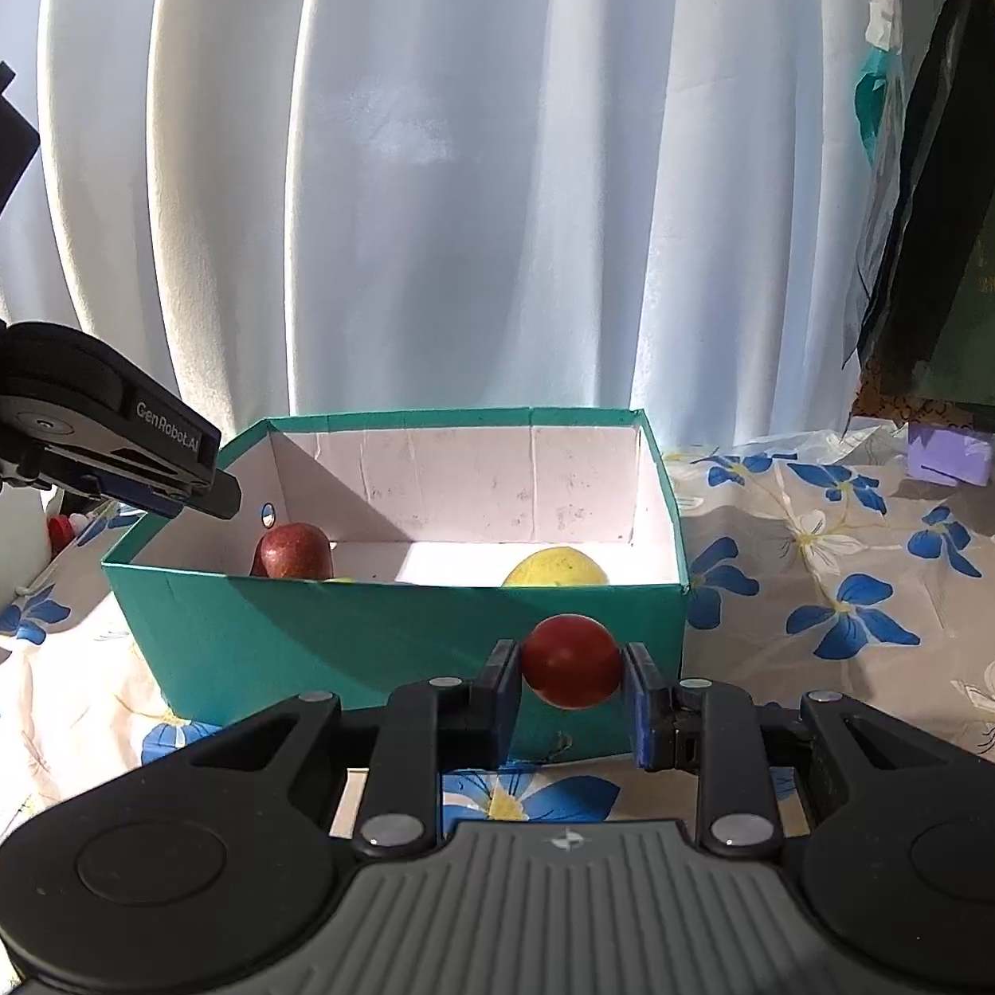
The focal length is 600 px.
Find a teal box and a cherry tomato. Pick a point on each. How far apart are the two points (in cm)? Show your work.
Teal box: at (429, 505), depth ≈ 44.0 cm
Cherry tomato: at (570, 660), depth ≈ 12.8 cm
Difference across the image ≈ 11.1 cm
Depth difference = 44.0 - 12.8 = 31.2 cm
Distance = √(difference across the image² + depth difference²) = √(11.1² + 31.2²) = 33.1 cm
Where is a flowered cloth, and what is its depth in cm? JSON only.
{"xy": [938, 605], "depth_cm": 36.7}
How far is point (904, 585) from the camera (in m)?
0.391
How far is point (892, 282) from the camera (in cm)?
32.6
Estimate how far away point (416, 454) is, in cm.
41.9
